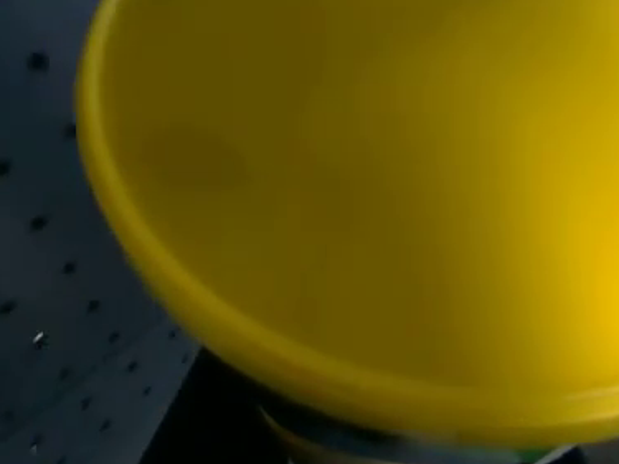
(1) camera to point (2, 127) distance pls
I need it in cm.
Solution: 20.6 centimetres.
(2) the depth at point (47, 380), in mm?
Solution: 256 millimetres.
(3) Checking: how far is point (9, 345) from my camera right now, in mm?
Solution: 238 millimetres.
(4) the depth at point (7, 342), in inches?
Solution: 9.3 inches.
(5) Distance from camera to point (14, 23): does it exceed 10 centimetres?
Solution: Yes.
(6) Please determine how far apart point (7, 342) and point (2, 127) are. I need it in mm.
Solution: 92 millimetres.
